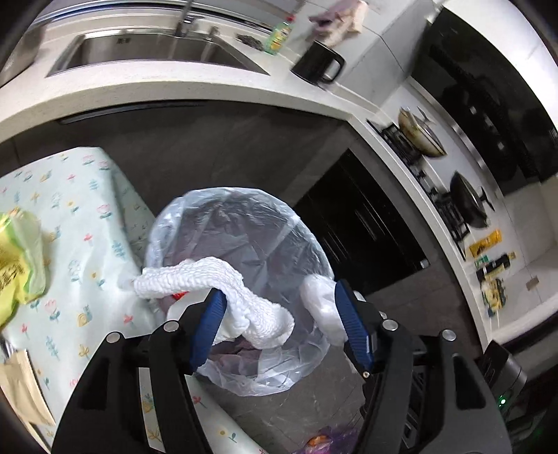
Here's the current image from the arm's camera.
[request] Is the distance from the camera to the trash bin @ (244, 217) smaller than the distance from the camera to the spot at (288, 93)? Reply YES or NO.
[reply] YES.
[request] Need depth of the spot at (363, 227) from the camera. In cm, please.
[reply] I'd estimate 88.8 cm.
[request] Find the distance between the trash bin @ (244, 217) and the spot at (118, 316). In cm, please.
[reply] 22.8 cm or so.
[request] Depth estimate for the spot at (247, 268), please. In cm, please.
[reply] Estimated at 41.4 cm.
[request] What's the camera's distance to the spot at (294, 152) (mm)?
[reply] 798 mm from the camera.
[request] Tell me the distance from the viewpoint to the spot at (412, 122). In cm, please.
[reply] Its depth is about 67.6 cm.
